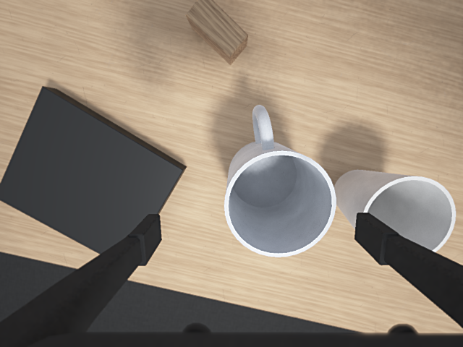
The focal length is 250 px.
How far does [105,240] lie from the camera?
0.292 m

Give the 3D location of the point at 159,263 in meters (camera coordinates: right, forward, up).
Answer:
(-0.094, 0.322, -0.117)

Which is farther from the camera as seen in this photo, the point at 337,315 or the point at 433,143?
the point at 337,315

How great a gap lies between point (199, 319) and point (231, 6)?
1314 millimetres

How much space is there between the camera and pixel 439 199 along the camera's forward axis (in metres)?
0.214

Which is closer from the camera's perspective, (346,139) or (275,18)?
(275,18)

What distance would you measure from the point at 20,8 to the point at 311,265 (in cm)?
44.7

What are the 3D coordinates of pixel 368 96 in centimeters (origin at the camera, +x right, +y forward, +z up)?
(15.4, 27.7, 8.7)

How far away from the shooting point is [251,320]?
121.0 centimetres

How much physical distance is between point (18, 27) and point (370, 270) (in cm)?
50.3

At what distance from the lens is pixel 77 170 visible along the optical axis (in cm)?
27.5

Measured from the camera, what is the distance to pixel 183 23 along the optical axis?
0.265 metres

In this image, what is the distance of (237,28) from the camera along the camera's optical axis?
0.758 ft

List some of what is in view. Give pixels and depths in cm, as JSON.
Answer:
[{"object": "mug", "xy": [276, 195], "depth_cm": 29.7}, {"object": "block", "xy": [217, 29], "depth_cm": 23.1}, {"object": "cup", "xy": [399, 204], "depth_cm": 26.2}, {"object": "box", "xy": [85, 174], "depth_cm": 27.6}]

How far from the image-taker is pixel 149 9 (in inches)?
10.33

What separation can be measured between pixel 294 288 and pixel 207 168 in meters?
0.197

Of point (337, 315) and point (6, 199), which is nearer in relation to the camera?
point (6, 199)

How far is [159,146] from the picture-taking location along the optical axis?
0.291m
